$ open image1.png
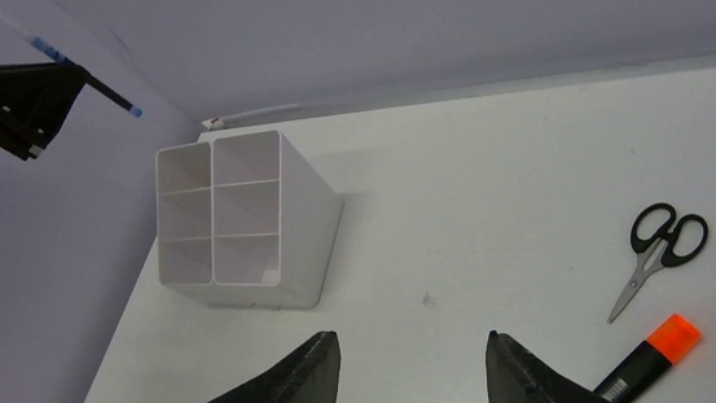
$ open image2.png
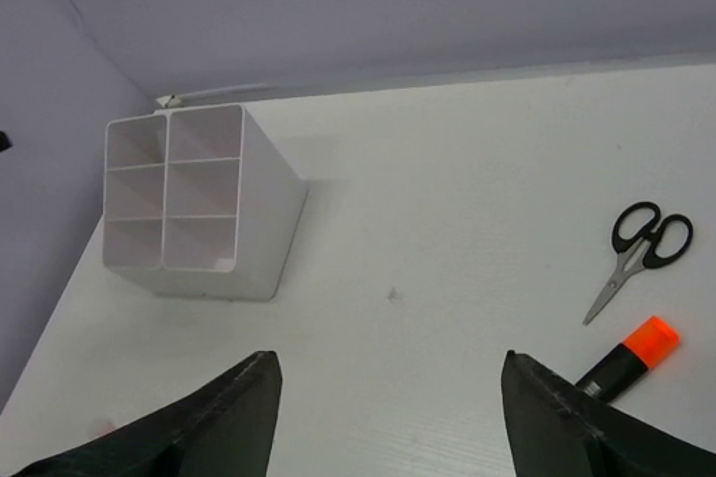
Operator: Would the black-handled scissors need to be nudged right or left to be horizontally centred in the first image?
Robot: left
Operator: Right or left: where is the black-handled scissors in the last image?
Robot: right
